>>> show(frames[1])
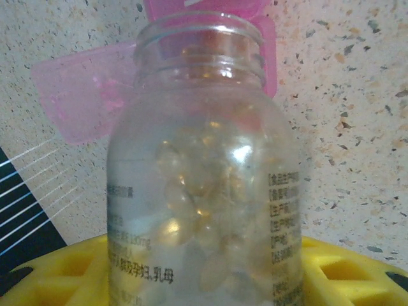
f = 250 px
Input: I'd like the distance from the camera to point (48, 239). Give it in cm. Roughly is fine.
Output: 39
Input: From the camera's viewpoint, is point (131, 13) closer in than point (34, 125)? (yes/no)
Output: Yes
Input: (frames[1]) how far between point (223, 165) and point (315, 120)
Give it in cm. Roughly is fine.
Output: 6
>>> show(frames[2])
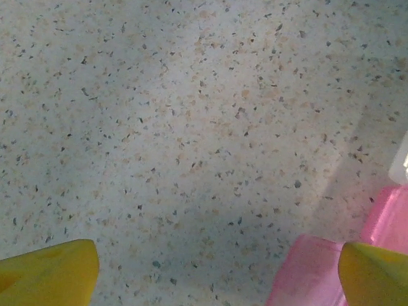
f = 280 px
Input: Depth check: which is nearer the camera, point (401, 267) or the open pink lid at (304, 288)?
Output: point (401, 267)
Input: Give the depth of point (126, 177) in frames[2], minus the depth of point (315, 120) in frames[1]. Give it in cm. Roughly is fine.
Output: 6
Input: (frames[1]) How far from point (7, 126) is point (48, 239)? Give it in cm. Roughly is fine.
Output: 21
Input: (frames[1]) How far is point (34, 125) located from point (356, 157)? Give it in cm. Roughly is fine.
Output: 26
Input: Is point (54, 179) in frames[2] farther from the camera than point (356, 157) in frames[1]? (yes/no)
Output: Yes
